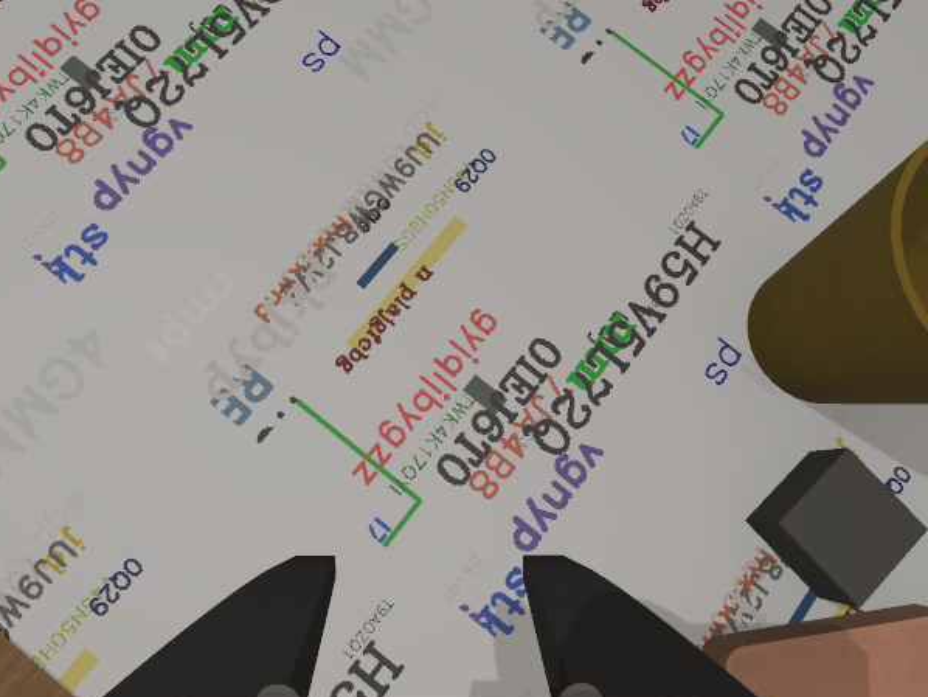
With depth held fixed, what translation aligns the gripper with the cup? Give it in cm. Translate 13.3cm right and 4.6cm up.
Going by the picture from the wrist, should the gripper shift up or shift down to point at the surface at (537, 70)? That's a move up.
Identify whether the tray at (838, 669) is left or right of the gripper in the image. Right, that's it.
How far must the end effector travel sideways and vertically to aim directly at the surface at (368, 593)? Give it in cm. Go 2.3cm left and 6.9cm down.
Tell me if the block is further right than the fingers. Yes
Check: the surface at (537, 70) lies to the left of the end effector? No
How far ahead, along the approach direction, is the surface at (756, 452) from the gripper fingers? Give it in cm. It's 13.7cm.
